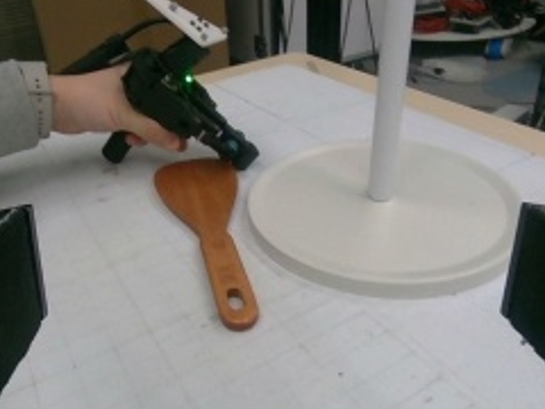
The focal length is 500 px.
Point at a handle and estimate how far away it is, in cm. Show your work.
Position in the image: (232, 289)
Edges: (212, 287), (246, 275)
Span in the image = √((246 − 212)² + (287 − 275)²) = 36 px
Actual span ≈ 2.4 cm
Depth = focal length × actual span / span in the image = 500 × 2.4 / 36 = 33.3 cm
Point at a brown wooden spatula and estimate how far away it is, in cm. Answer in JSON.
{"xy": [194, 182], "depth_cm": 44.7}
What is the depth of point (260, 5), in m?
2.21
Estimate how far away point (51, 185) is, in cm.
48.2
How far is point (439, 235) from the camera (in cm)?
34.0
